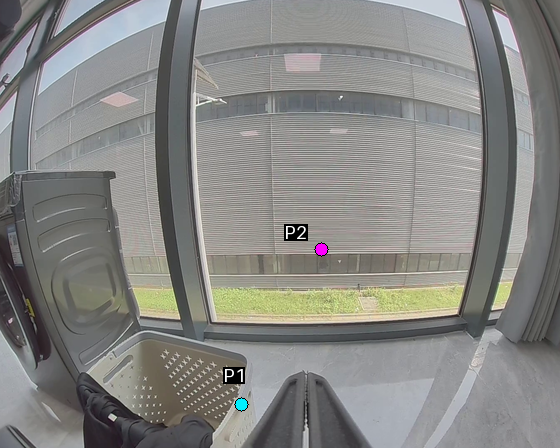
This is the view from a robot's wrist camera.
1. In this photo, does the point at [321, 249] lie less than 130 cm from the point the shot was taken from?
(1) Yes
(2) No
1
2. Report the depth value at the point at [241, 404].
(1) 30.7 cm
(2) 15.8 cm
1
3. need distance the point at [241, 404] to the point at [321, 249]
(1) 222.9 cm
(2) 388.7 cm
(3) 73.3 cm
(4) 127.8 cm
3
